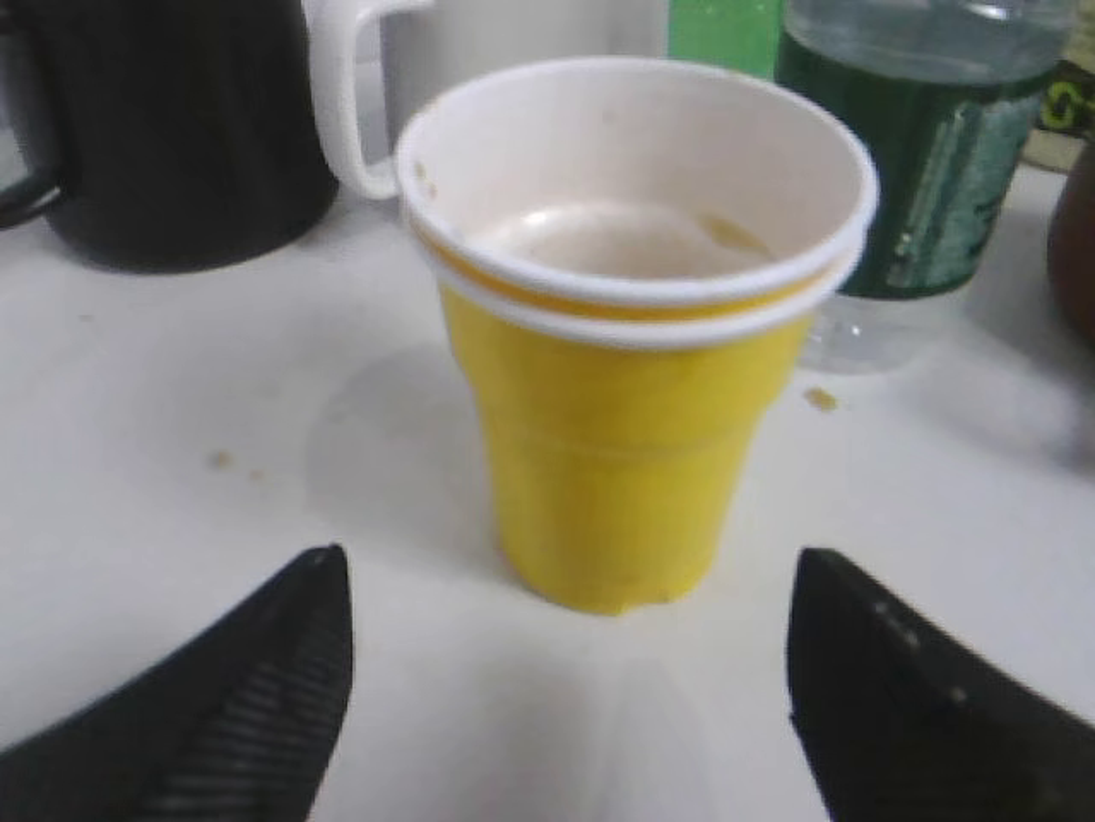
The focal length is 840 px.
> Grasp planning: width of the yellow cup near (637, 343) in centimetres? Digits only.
6.0
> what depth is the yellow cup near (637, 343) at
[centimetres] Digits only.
10.8
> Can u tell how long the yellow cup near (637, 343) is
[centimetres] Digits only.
8.7
